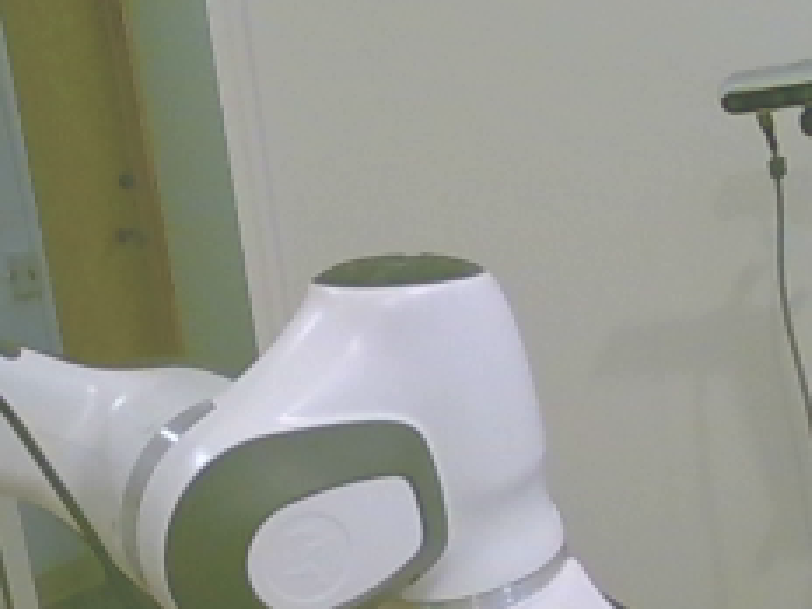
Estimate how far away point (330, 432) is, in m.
0.503
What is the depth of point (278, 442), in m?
0.496
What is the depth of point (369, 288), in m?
0.519
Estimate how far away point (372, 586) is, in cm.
51.0
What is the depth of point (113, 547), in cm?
56.1
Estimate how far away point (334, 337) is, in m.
0.517
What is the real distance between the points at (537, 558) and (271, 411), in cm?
12.9
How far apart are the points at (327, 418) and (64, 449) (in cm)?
13.3
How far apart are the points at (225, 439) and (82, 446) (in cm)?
10.4
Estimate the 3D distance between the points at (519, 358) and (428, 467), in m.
0.063
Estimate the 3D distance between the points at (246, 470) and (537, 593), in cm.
14.1
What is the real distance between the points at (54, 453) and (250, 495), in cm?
12.9
